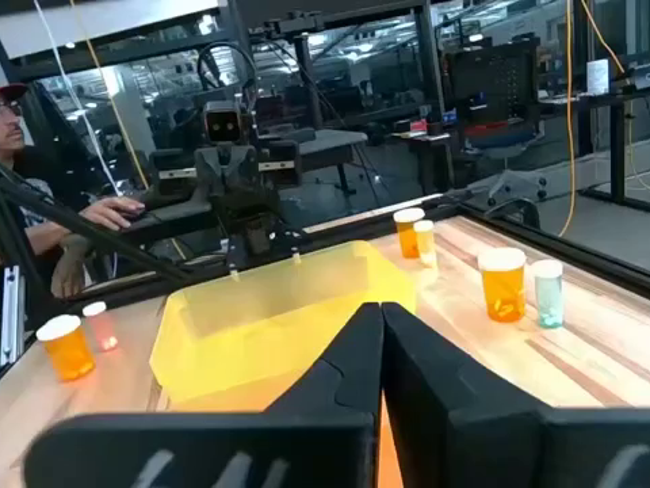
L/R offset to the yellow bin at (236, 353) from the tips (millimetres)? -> 104 left
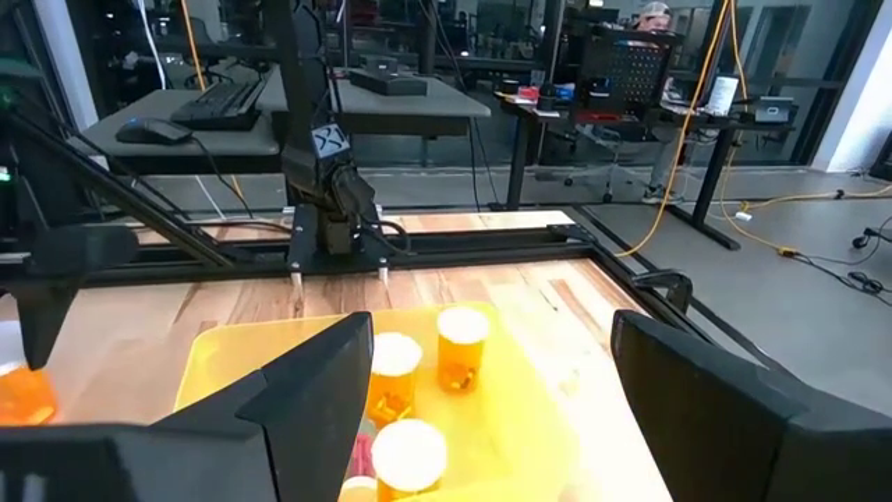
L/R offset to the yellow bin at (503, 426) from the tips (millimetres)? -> 29 right
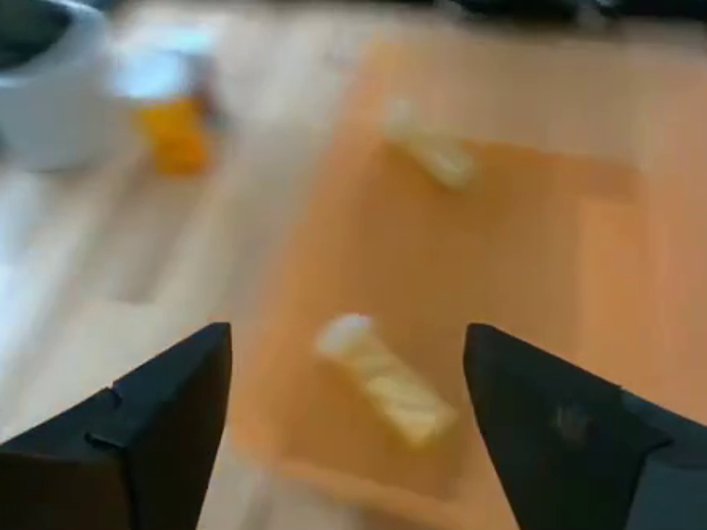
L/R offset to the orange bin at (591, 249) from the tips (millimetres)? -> 151 right
